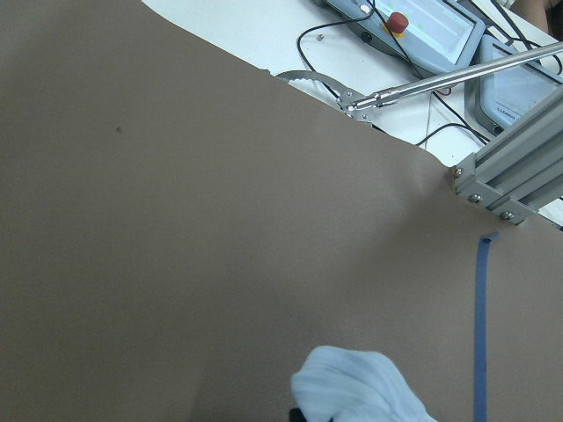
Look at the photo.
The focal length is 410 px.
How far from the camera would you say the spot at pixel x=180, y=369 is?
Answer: 20.4 cm.
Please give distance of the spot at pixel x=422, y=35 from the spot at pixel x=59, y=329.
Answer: 62.0 cm.
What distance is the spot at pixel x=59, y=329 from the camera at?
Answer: 19.4 cm.
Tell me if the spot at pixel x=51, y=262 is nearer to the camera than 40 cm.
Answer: Yes.
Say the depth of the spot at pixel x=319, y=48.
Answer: 55.9 cm.
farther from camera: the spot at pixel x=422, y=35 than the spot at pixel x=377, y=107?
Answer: Yes.
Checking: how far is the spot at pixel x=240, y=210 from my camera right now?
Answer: 26.2 cm.
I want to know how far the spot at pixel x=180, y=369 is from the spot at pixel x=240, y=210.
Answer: 10.2 cm.
